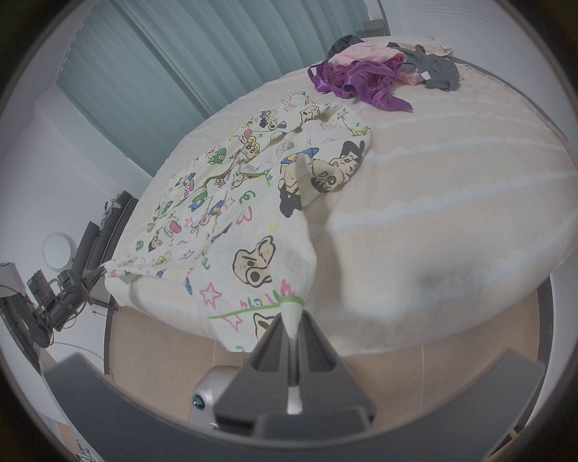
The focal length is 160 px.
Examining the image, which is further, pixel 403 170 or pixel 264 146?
pixel 264 146

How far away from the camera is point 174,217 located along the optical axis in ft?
0.938

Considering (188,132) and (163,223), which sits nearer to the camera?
(163,223)

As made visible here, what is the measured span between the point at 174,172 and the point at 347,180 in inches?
28.47

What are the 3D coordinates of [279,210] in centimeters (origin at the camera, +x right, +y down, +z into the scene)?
(-0.7, -1.6, 12.6)

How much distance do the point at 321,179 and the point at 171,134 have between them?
7.245 ft

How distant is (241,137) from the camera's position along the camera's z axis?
1.053ft

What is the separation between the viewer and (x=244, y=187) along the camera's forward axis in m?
0.209

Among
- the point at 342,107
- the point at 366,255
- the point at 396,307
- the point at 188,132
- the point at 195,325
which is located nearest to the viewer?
the point at 396,307

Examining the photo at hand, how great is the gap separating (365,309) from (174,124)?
2.221 metres

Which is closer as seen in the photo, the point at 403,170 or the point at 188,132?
the point at 403,170

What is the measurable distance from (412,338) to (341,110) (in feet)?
1.041

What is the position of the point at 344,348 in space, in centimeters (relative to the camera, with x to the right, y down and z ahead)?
(4.7, 9.7, 10.6)

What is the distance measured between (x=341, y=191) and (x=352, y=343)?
14.3 centimetres

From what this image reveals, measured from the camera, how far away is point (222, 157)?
0.321m

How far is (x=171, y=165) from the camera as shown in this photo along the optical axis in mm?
720

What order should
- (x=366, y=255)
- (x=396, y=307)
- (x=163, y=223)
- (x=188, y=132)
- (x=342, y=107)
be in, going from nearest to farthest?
(x=396, y=307), (x=366, y=255), (x=342, y=107), (x=163, y=223), (x=188, y=132)

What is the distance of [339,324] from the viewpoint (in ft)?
0.350

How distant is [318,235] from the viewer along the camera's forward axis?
145mm

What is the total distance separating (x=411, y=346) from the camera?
0.301 feet

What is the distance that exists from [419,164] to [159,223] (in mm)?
520

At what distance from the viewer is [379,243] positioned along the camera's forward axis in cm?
11.8

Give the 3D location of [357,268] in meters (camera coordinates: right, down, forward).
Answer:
(0.055, 0.030, 0.118)
